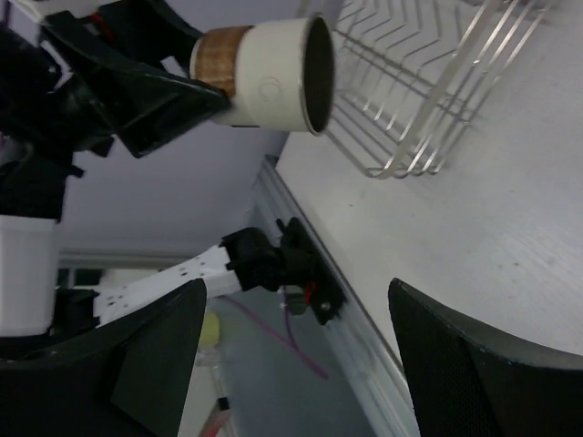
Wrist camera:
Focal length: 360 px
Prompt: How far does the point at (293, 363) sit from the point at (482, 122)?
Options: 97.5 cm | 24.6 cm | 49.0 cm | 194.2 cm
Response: 49.0 cm

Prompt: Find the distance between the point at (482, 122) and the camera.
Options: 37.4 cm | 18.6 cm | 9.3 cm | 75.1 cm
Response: 37.4 cm

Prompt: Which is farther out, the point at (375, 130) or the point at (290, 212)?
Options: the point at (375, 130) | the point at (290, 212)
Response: the point at (290, 212)

